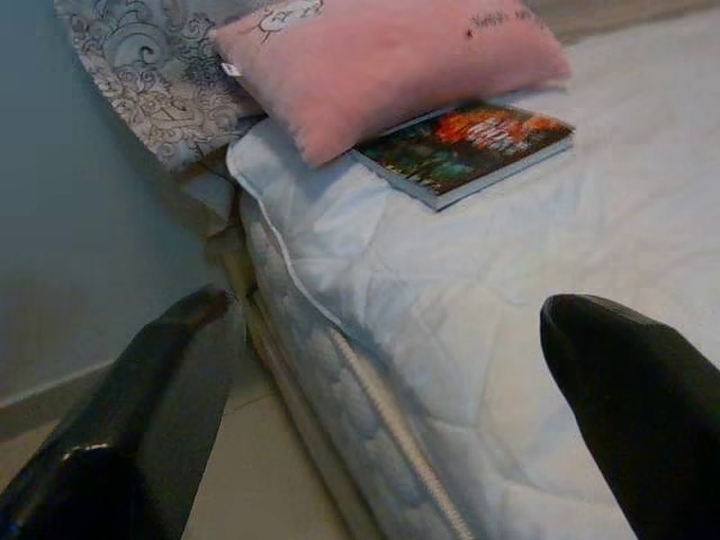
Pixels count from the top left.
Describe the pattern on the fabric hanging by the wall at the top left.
It has dark swirling, curly line designs on a pale background.
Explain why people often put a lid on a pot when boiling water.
A lid traps heat and steam, so the water boils faster and uses less energy.
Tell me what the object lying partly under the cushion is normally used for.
It is a book, which is normally used for reading.
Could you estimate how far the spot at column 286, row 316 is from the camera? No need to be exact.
Roughly 0.61 m from the viewpoint.
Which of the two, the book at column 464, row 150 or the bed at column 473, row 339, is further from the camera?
The book, it's more distant.
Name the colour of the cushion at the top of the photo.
Pink
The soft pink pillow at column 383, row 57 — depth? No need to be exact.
Its depth is about 0.53 m.
